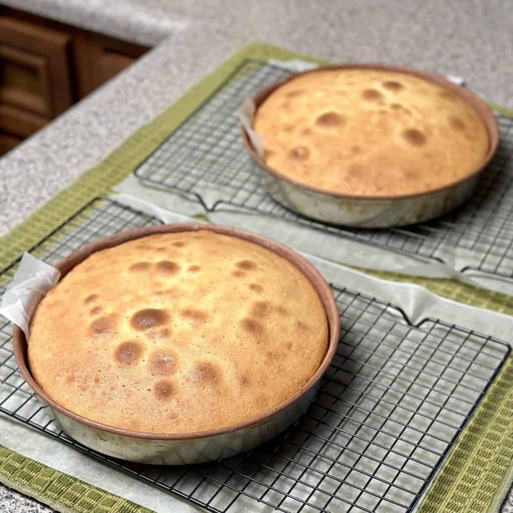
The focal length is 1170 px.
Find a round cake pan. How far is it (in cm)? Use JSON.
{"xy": [197, 440], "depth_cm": 79.1}
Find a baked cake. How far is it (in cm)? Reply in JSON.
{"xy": [178, 334], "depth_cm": 84.9}
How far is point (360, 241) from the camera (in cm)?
108.2
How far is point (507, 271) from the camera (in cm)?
104.8
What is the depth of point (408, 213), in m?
1.054
